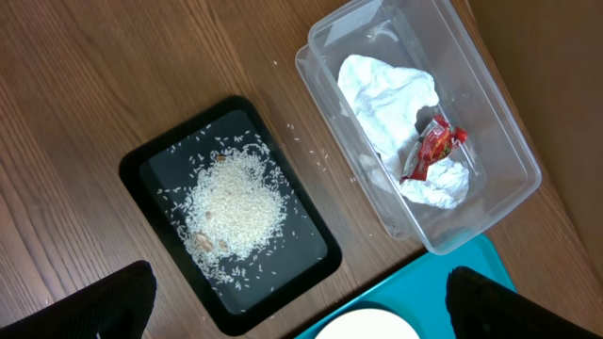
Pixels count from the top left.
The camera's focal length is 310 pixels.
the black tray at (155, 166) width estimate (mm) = 200
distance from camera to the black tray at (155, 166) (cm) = 40.8
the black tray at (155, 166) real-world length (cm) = 28.9
